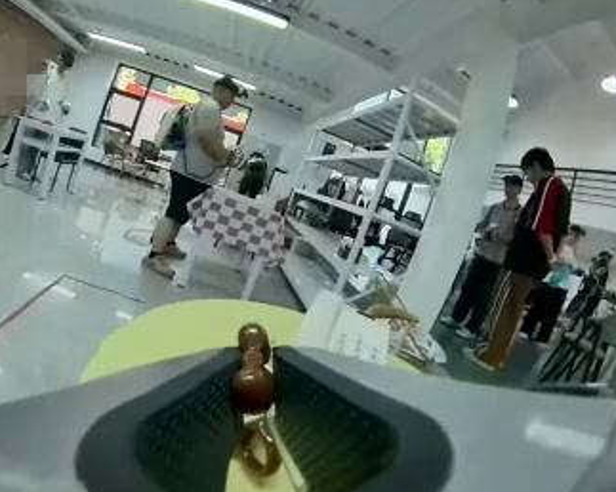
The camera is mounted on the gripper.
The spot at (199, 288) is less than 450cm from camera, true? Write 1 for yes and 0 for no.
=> 1
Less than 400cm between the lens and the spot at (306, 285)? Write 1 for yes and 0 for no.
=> 1
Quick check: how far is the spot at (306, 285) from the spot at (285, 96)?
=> approximately 318cm
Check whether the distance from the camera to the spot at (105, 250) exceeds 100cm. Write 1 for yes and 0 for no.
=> 1
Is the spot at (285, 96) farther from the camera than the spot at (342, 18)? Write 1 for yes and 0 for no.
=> 1
